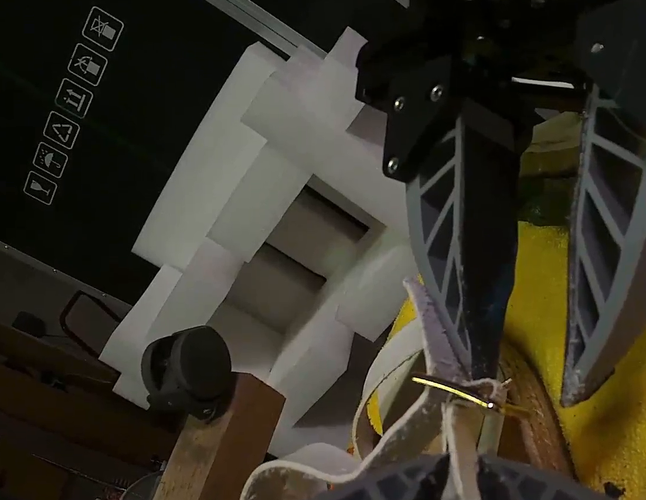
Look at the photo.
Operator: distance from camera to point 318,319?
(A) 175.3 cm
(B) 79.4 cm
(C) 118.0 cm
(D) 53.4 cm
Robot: C
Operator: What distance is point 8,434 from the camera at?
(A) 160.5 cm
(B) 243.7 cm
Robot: B
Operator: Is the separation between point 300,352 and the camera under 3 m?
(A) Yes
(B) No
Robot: A
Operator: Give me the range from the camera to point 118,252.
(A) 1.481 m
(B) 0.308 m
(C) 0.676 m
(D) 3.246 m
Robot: A
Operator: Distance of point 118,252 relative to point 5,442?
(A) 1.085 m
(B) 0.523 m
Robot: A
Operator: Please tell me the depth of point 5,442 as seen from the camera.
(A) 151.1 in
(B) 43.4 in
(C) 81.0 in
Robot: C
